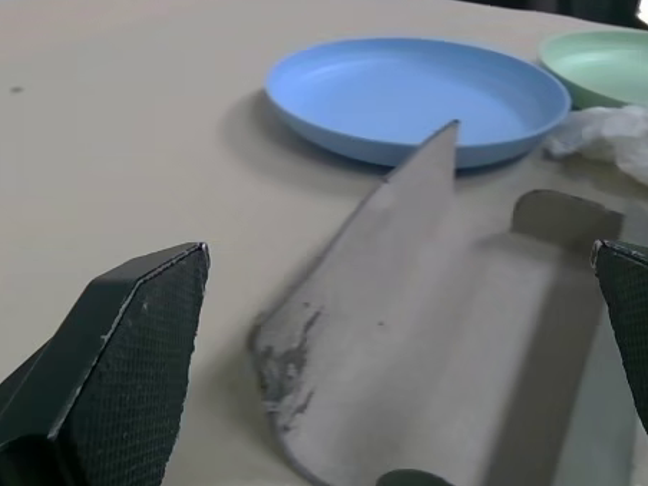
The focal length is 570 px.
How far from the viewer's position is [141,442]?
0.07 m

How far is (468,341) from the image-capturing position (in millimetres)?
179

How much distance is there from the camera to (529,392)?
162 mm

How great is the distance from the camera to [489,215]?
240 millimetres

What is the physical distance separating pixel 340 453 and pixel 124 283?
8.6 centimetres

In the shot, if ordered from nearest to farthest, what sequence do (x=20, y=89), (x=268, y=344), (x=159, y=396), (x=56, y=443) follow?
(x=56, y=443) < (x=159, y=396) < (x=268, y=344) < (x=20, y=89)

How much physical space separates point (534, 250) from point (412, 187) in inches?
2.61

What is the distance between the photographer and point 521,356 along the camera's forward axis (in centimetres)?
17.4

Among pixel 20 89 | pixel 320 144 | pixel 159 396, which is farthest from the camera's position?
pixel 20 89

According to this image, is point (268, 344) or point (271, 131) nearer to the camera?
point (268, 344)

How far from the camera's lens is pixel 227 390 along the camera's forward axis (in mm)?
158

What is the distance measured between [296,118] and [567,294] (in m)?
0.15

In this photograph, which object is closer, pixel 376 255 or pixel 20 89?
pixel 376 255

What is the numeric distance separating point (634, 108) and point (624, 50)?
8.80 inches

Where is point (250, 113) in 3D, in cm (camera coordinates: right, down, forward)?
(-4.3, -7.6, 33.4)

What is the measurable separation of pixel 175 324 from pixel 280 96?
25.6 cm

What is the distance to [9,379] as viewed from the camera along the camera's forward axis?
0.210 feet

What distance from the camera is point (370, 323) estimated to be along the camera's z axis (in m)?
0.17

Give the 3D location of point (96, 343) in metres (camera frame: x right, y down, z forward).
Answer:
(-0.026, 0.011, 0.066)

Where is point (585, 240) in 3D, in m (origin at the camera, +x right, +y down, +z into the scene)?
(0.100, -0.001, 0.210)

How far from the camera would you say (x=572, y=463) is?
0.11 m

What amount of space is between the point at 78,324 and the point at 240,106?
11.43 inches

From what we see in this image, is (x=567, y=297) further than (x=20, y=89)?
No
